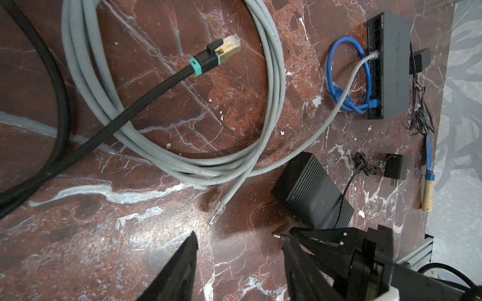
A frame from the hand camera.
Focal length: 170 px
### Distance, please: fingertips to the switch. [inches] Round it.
6 inches.

